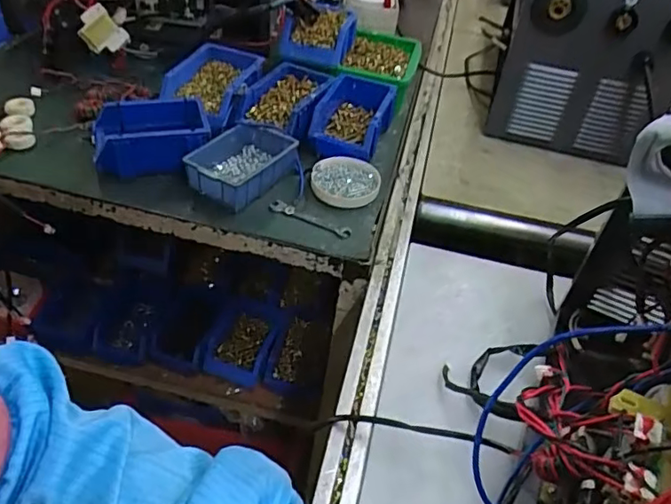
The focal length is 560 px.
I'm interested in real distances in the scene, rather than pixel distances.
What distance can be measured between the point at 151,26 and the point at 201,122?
50.1cm

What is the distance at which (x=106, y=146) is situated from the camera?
2.546 ft

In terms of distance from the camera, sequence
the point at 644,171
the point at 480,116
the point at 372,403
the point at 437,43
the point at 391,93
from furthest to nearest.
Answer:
the point at 437,43
the point at 480,116
the point at 391,93
the point at 372,403
the point at 644,171

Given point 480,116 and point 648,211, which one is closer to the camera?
point 648,211

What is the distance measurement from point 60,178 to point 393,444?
1.875 ft

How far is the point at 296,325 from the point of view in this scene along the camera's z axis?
1.098 m

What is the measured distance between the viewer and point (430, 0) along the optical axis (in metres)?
1.609

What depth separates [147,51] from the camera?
110.5cm

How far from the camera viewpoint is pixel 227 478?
285mm

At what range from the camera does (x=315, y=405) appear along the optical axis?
1018 millimetres

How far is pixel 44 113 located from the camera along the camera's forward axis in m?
0.964

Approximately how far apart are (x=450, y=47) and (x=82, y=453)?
1301 mm

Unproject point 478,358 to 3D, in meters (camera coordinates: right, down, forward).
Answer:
(0.168, 0.126, 0.662)

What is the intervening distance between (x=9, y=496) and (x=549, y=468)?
1.249ft

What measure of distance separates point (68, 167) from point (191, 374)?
44.1 cm

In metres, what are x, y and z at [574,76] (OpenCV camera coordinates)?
(0.398, -0.292, 0.937)

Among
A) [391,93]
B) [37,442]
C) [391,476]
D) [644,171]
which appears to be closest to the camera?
[37,442]

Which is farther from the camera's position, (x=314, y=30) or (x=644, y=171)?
(x=314, y=30)

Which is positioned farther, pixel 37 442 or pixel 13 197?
pixel 13 197

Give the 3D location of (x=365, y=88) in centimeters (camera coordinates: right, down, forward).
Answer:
(5.2, -28.9, 99.4)

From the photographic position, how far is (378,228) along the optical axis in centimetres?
80.3

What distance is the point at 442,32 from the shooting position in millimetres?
1440

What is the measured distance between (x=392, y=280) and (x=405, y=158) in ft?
0.961
